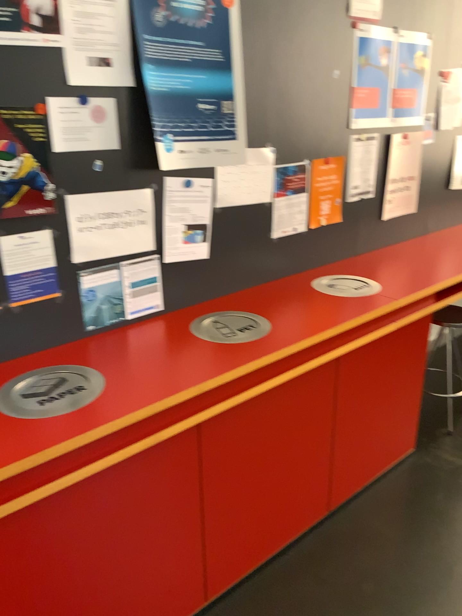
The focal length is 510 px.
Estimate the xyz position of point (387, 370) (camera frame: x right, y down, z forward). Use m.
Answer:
(0.65, 0.28, 2.10)

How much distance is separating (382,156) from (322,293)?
86 cm

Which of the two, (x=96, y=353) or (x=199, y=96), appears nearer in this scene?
(x=96, y=353)

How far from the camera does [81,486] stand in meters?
1.25

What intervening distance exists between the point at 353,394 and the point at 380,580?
0.66 metres

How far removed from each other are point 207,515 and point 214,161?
1.19 meters

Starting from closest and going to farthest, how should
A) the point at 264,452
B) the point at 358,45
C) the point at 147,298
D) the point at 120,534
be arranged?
the point at 120,534 → the point at 264,452 → the point at 147,298 → the point at 358,45

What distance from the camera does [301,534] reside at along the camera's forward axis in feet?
6.57

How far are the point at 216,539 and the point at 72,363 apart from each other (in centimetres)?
74

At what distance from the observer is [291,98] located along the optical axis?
2.01 metres

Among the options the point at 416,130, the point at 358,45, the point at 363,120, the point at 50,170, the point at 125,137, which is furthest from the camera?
the point at 416,130

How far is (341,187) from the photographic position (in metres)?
2.38

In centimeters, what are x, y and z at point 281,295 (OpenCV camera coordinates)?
(21, -2, 207)

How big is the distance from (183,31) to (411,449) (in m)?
2.08

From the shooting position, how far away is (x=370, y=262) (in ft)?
8.02

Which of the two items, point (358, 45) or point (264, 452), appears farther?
point (358, 45)

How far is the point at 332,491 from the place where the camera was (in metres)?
2.08

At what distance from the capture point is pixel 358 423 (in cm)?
207

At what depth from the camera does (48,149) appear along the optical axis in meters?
1.46

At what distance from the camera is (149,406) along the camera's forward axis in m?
1.32

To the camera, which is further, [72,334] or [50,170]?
[72,334]

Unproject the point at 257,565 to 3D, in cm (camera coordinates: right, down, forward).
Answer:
(10, 96, 186)

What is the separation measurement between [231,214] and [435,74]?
1432 millimetres
